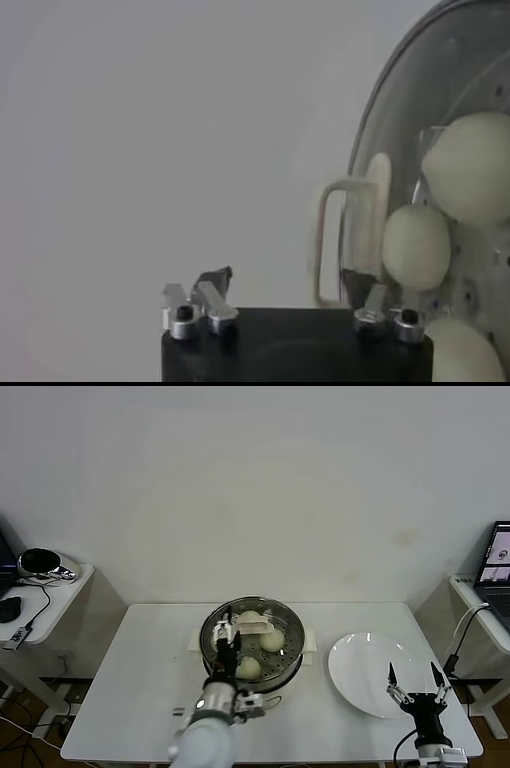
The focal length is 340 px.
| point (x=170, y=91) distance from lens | 21.3 inches |
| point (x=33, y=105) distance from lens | 21.6 inches |
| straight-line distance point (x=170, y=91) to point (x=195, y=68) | 2.1 inches |
